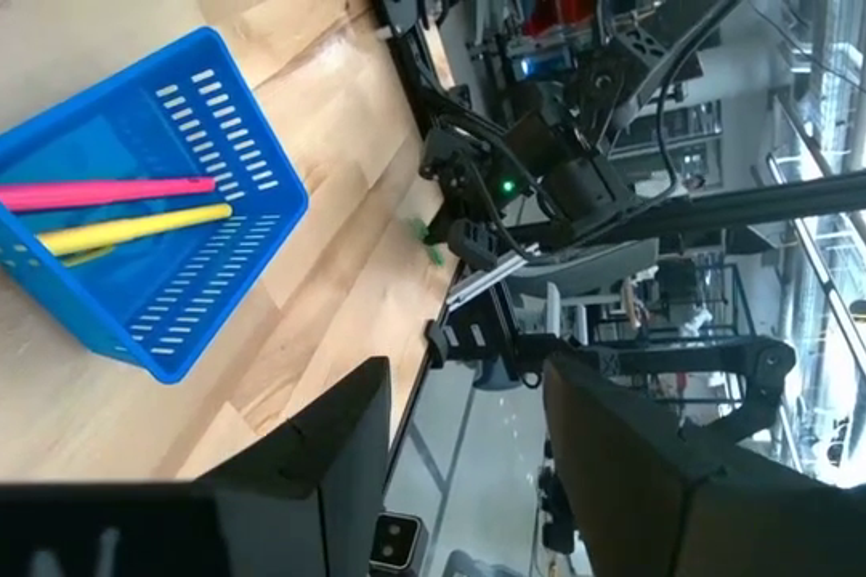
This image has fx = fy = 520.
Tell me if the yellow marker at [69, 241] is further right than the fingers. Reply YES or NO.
NO
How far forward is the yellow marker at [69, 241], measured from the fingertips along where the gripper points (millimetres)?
I'd say 134 millimetres.
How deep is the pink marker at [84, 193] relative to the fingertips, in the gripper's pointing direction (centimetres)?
About 15 centimetres, forward only.
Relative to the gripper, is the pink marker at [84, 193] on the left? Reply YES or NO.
YES
